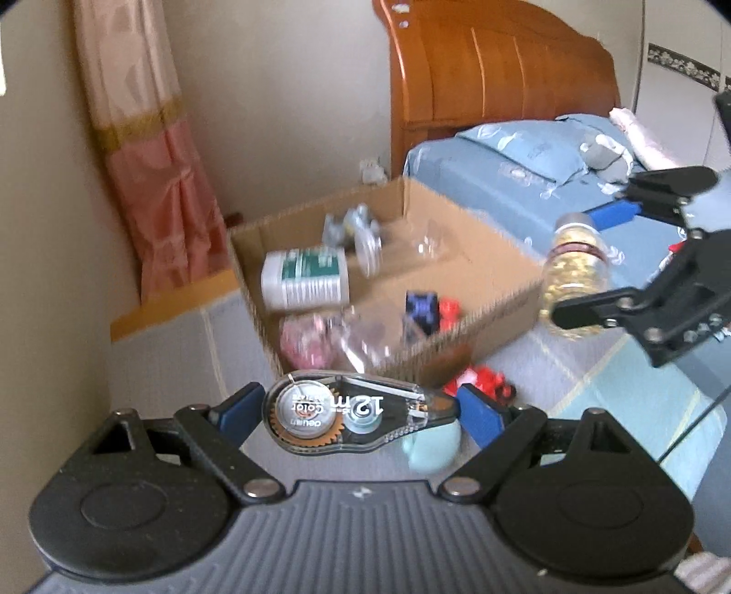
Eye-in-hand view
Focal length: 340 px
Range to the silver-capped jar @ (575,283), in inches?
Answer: Its depth is about 6.3in.
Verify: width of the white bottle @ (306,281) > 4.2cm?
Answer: Yes.
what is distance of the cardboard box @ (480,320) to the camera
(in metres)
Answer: Around 0.252m.
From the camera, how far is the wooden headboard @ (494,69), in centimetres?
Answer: Close to 102.7cm.
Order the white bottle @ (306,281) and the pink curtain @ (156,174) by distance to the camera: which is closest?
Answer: the white bottle
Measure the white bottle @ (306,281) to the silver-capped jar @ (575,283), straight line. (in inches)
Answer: They're about 9.1in apart.
